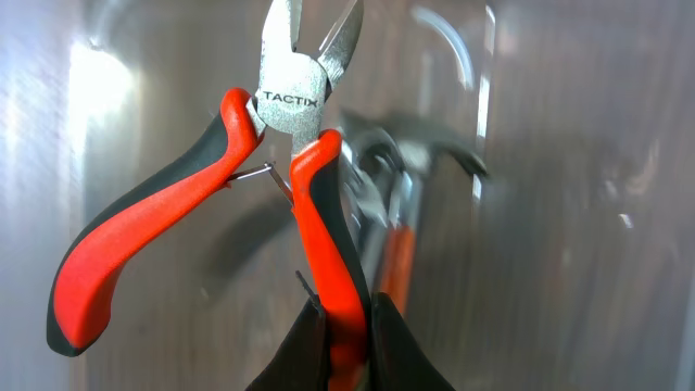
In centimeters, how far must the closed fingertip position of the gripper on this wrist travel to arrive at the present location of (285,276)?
5.9

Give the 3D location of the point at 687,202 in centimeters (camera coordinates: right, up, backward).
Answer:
(18.8, -0.5, -19.1)

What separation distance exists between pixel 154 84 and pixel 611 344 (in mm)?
257

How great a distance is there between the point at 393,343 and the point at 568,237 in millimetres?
150

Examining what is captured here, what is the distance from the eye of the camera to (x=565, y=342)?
0.604ft

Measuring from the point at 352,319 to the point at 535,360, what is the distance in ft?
0.499

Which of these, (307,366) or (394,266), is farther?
(394,266)

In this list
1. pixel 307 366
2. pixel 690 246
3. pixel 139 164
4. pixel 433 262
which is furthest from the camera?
pixel 690 246

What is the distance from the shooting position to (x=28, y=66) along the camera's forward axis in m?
0.121

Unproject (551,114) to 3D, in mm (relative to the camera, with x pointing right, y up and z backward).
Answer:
(98, 38, -167)

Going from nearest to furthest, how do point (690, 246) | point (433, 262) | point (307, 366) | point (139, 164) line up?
point (307, 366)
point (139, 164)
point (433, 262)
point (690, 246)

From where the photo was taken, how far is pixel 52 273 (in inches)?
5.09

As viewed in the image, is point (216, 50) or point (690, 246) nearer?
point (216, 50)

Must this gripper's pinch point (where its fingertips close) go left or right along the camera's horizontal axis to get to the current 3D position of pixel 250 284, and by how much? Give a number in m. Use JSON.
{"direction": "left", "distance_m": 0.039}

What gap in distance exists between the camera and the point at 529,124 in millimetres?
165

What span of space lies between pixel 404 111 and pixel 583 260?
4.87 inches

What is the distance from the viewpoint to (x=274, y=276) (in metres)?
0.147

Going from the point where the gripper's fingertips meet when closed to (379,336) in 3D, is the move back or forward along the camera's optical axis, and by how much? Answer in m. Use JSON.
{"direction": "back", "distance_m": 0.022}

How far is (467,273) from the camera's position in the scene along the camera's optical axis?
0.166 m

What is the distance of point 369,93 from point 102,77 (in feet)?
0.328

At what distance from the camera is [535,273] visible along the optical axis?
175mm

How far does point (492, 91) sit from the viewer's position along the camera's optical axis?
159 millimetres

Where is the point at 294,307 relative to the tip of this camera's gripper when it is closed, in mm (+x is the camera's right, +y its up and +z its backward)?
(-21, -14, -56)

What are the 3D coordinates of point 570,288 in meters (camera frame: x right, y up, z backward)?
(0.117, -0.049, -0.181)

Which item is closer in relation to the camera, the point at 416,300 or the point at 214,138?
the point at 214,138

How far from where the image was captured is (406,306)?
0.530 feet

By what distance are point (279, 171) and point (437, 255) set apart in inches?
3.18
